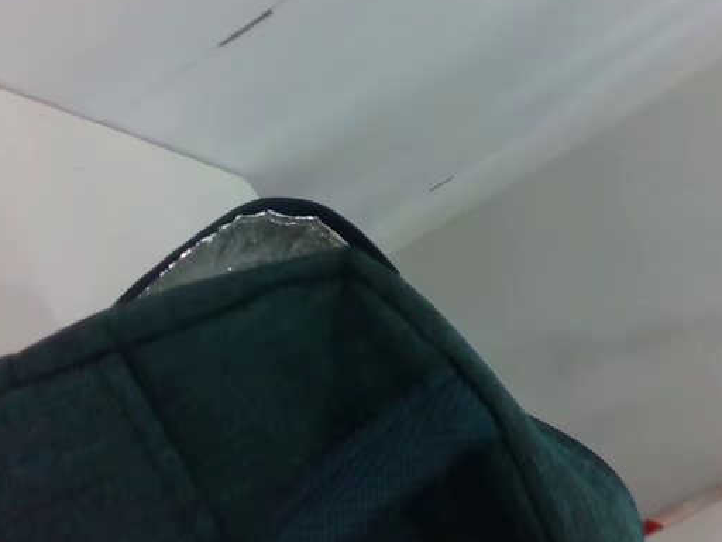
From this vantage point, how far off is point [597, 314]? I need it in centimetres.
It's about 140.7 centimetres away.
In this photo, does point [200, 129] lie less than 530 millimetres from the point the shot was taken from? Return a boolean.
False
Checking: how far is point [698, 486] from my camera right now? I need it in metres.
It's about 1.400 metres away.
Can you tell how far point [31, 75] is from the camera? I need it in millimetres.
Estimated at 510 millimetres.
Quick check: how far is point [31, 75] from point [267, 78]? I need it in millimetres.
approx 194 millimetres
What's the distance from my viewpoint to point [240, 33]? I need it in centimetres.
The depth is 57.6 centimetres.
